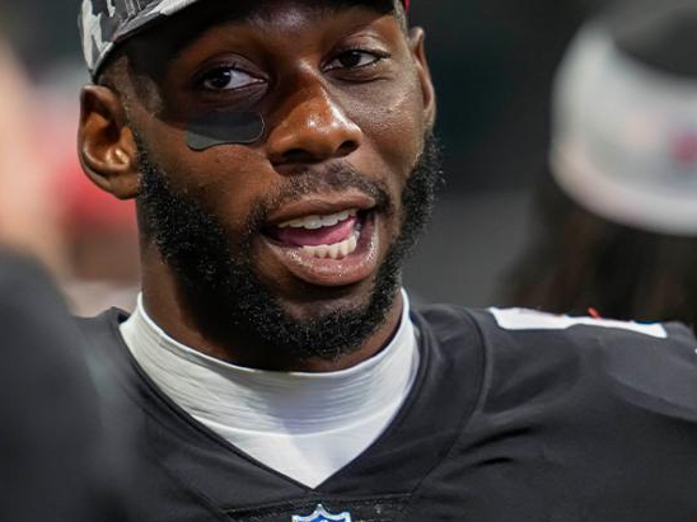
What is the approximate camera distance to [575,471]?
568 cm

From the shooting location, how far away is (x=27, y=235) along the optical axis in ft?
29.1

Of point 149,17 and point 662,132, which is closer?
point 149,17

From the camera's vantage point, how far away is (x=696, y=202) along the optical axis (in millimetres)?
8106

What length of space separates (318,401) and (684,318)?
2.19m

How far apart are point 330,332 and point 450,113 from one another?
1842cm

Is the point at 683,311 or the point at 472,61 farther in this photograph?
the point at 472,61

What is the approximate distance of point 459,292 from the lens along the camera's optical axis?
21.3 metres

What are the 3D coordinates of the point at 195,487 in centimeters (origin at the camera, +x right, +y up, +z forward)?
(-18, -27, 550)

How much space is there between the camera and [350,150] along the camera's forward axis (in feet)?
18.2

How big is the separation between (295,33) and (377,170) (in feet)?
0.68

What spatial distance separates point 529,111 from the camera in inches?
958

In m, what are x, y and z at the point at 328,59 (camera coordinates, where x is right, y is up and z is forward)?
(-0.02, 0.24, 5.57)

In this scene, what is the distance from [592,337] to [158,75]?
755 millimetres

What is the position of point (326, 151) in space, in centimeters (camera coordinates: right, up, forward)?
(-3, 13, 549)

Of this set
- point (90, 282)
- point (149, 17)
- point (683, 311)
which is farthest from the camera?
point (90, 282)

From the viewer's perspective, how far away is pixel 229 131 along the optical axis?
5.53 m

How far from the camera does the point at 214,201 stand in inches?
220

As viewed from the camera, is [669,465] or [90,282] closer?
[669,465]

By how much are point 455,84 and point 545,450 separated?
1859 cm

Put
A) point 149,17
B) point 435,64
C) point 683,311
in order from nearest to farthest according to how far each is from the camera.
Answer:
1. point 149,17
2. point 683,311
3. point 435,64

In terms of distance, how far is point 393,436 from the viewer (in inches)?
223

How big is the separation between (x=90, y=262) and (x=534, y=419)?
7849mm
